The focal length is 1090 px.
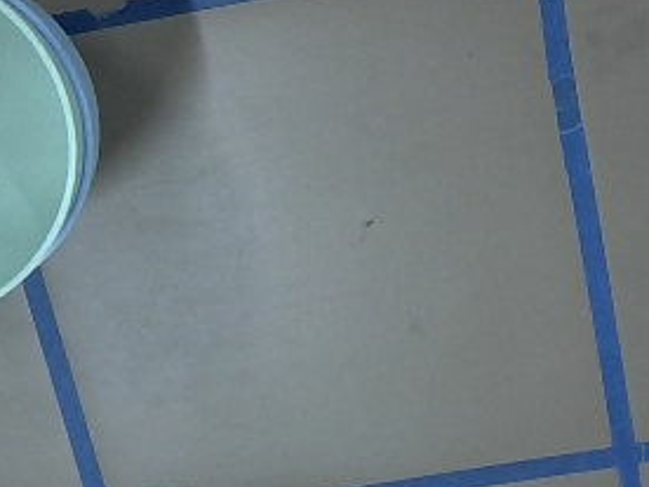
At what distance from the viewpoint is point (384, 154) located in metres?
0.47

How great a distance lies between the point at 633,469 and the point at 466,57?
0.679 feet

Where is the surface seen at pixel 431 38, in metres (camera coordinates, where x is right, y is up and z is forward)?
(0.044, 0.085, 0.450)

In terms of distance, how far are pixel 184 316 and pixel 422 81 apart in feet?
0.50

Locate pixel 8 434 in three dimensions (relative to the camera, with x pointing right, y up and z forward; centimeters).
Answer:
(-14.6, -8.7, 54.2)

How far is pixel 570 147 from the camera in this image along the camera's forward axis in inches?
17.99

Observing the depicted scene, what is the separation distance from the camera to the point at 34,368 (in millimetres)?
529

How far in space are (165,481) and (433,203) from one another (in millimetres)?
187

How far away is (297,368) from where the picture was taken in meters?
0.51

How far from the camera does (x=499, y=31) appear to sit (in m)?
0.45

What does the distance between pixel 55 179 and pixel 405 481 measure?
0.21 meters

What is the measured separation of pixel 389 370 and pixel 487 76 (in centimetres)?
14.3

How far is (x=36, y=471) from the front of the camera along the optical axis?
1.795 ft

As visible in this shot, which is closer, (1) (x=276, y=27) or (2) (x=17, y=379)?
(1) (x=276, y=27)

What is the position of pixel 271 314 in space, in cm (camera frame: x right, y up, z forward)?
(-2.3, -3.1, 50.4)

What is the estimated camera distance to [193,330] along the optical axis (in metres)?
0.51

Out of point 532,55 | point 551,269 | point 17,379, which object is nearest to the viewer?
point 532,55

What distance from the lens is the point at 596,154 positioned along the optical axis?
0.46 m

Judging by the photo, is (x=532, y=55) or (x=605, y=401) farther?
(x=605, y=401)

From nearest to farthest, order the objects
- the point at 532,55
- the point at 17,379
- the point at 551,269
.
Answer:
1. the point at 532,55
2. the point at 551,269
3. the point at 17,379

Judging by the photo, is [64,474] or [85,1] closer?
[85,1]

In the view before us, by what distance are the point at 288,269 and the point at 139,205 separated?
71 mm

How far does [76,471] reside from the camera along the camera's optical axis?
54.4 cm
